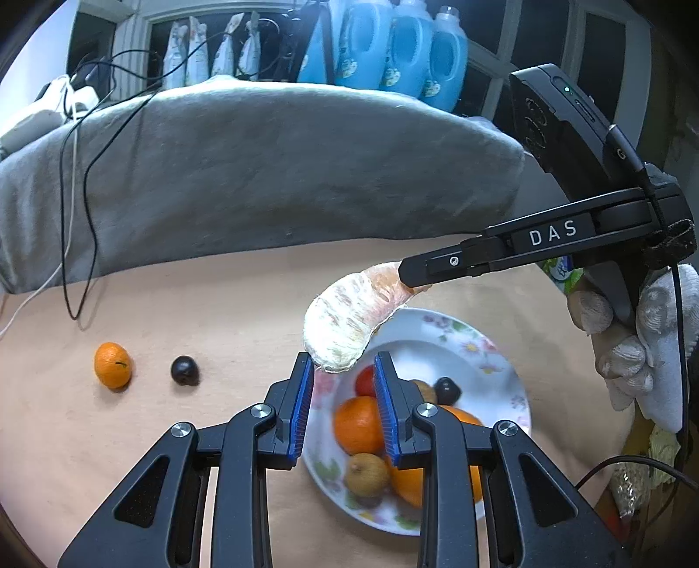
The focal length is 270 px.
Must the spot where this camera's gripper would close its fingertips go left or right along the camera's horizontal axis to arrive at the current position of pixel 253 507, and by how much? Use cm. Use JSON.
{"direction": "left", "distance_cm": 2.0}

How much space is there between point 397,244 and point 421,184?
3.54 inches

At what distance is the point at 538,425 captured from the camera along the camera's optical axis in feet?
0.590

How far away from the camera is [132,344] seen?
0.184 metres

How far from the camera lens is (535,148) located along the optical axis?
0.126 m

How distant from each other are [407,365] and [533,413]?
14.0 centimetres

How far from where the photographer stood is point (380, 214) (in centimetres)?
33.4

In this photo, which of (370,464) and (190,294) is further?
(190,294)

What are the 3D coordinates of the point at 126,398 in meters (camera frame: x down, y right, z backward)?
(0.086, -0.174, -0.150)

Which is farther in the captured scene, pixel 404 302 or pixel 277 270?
pixel 277 270

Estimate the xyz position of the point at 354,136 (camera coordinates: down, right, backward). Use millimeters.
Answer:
(-161, 10, -248)

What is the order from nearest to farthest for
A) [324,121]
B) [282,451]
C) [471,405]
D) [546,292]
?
[282,451]
[471,405]
[324,121]
[546,292]

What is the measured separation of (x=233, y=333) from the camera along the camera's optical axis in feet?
0.718

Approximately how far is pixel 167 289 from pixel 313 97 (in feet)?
0.785

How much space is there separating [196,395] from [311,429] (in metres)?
0.094

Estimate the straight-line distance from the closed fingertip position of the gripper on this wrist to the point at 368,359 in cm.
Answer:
8.2

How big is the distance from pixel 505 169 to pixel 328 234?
0.296 metres

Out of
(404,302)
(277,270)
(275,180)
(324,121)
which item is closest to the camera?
(404,302)

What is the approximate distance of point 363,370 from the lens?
193 mm

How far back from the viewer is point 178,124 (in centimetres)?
17.4

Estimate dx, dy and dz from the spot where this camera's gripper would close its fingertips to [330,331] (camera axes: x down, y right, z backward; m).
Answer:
(-0.014, -0.007, -0.006)

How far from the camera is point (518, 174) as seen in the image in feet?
1.125

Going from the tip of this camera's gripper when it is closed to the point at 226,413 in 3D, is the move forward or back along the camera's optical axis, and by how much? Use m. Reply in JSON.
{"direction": "forward", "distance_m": 0.037}

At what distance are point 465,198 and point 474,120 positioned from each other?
6.24 inches

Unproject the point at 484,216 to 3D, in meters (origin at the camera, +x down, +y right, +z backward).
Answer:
(-0.123, 0.231, -0.392)

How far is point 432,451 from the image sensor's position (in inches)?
2.40

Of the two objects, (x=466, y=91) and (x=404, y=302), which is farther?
(x=466, y=91)
